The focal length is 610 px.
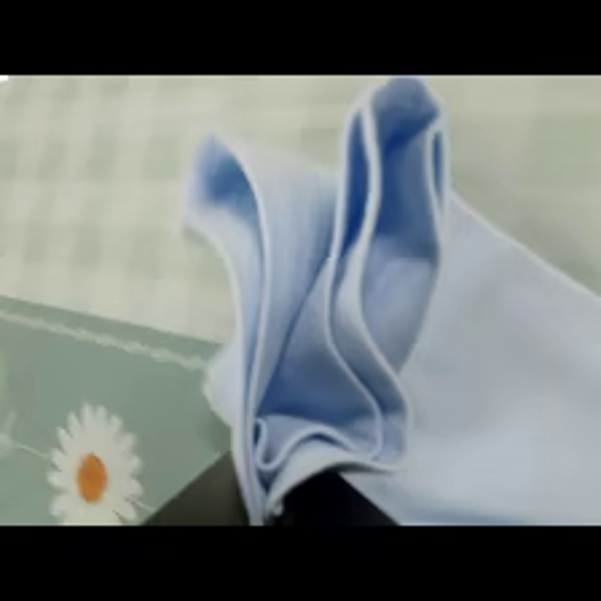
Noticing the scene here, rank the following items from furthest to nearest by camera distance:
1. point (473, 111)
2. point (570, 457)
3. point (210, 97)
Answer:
point (210, 97), point (473, 111), point (570, 457)

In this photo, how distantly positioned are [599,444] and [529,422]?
3.0 centimetres

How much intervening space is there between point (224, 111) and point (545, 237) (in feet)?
0.861

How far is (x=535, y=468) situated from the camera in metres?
0.286

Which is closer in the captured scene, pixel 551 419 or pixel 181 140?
pixel 551 419

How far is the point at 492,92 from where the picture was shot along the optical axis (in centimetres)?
35.4

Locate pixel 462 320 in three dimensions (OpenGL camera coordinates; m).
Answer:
(0.103, 0.007, -0.314)

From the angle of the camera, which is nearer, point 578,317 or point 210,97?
point 578,317

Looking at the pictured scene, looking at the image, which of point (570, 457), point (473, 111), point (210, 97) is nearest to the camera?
point (570, 457)

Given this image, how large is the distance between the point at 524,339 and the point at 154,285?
0.286m

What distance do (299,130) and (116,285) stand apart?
0.644 feet

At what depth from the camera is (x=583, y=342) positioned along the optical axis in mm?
288

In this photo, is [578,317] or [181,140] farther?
[181,140]

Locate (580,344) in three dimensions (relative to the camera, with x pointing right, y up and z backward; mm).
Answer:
(150, -4, -288)

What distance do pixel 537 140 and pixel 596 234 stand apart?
0.206 feet

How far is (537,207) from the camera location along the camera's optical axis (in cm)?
33.1

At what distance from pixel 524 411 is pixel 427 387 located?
0.046m

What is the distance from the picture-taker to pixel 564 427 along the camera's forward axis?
28.5 centimetres

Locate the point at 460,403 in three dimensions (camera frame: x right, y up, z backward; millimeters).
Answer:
(100, -34, -308)

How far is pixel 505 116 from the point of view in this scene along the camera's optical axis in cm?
34.8

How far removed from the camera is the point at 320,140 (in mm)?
417

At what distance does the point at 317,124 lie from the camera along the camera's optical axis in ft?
1.379

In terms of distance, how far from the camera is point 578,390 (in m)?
0.286
